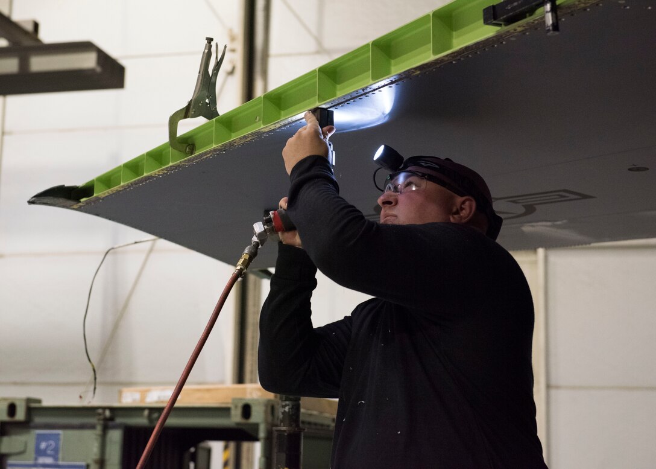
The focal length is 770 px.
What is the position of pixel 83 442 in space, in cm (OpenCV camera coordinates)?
(-137, 116, 429)

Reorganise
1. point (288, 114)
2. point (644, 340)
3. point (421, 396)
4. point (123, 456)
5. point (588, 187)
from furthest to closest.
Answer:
point (644, 340)
point (123, 456)
point (588, 187)
point (288, 114)
point (421, 396)

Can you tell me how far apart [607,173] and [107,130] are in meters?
6.24

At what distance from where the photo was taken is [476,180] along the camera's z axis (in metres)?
2.38

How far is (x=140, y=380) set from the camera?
25.0ft

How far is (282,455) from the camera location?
140 inches

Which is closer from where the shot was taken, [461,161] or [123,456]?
[461,161]

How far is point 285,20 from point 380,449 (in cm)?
647

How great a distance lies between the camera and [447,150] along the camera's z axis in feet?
8.94

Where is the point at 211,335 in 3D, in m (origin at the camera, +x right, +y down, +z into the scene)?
(-1.16, 1.00, 7.60)

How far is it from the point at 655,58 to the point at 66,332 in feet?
23.0

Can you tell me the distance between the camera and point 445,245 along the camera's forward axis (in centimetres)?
202

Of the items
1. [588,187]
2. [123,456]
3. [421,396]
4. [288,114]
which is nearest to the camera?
[421,396]

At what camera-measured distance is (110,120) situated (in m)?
8.09

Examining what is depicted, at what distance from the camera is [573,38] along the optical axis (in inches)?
73.0

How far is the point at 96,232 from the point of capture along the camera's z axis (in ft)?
26.1

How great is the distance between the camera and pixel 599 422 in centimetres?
654

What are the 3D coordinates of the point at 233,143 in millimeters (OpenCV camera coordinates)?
(-332, -318, 2695)

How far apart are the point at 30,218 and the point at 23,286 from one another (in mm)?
724

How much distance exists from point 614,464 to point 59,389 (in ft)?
17.5

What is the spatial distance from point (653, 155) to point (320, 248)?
4.68ft

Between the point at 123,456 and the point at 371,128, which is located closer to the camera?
the point at 371,128

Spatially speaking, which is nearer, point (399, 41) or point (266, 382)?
point (399, 41)
